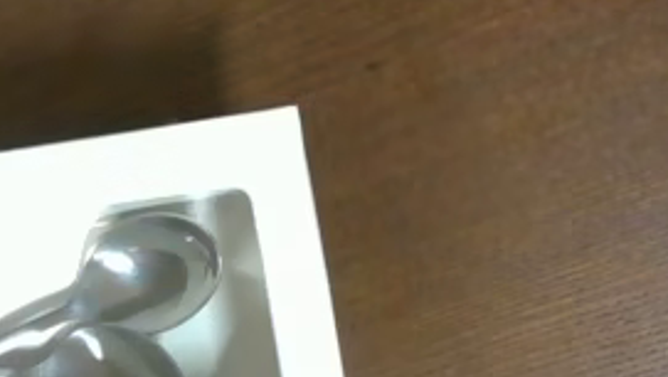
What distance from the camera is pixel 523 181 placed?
27.3cm

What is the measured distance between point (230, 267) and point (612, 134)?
137mm

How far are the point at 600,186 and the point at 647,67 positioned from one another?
0.042m

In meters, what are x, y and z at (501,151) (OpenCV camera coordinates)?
(0.057, -0.013, 0.273)

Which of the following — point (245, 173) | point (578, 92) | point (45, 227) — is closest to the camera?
point (245, 173)

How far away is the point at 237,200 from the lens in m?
0.273

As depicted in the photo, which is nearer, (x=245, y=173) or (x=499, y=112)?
(x=245, y=173)

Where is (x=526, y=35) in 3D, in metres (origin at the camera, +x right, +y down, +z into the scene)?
(0.065, -0.052, 0.268)

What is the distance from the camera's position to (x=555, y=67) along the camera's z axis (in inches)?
10.55

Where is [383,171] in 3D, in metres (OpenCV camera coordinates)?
(0.017, -0.006, 0.279)

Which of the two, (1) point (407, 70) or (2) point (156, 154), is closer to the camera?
(2) point (156, 154)

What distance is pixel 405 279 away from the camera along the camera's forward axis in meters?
0.282

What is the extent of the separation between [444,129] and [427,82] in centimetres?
1.7

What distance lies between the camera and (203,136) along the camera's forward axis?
231 millimetres

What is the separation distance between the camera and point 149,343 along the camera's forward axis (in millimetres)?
282

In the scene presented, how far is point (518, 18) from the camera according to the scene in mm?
268

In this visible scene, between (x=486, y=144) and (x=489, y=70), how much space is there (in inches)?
0.99

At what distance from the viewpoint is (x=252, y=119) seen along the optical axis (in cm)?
22.9

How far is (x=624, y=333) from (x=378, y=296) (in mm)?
84

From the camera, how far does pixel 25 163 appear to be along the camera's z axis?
240 mm

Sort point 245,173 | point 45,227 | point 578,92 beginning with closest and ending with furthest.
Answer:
point 245,173 < point 578,92 < point 45,227

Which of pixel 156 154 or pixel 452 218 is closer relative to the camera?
pixel 156 154

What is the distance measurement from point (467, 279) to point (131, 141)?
123mm
